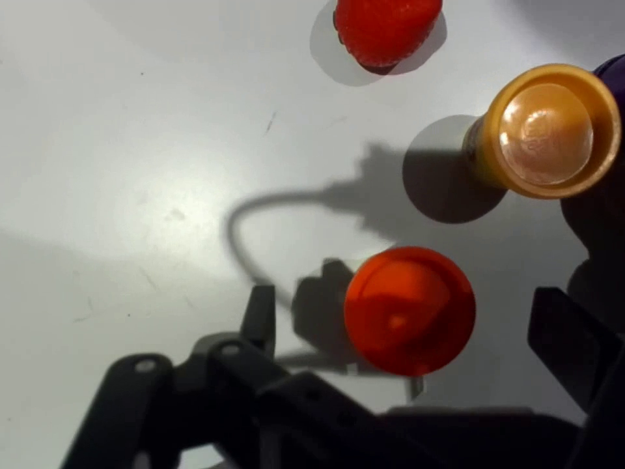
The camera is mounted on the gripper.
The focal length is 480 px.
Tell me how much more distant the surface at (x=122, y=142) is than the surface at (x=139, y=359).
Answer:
Approximately 13.3 cm.
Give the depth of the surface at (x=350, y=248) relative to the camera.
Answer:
Approximately 24.2 cm.
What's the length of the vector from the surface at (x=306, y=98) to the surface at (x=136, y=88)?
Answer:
Approximately 8.5 cm.
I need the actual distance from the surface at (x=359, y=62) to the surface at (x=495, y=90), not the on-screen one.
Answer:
Approximately 7.0 cm.
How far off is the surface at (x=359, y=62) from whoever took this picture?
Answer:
Approximately 22.4 cm.
